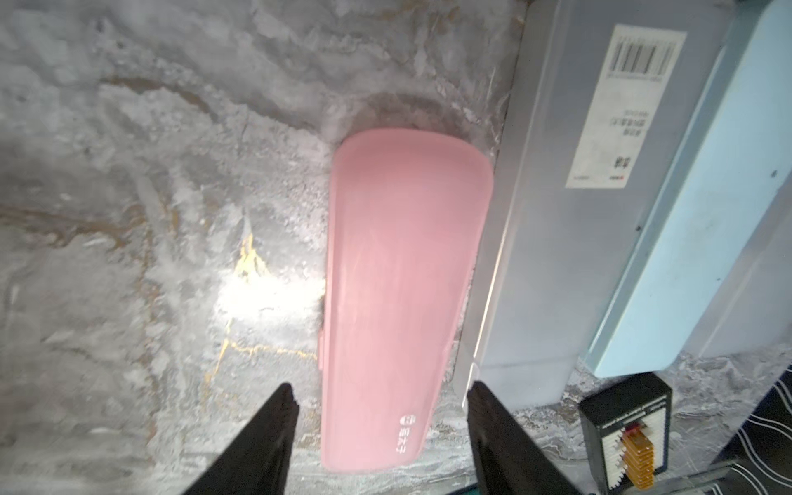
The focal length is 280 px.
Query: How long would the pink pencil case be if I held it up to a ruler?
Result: 21.8 centimetres
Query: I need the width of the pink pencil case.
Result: 7.4 centimetres
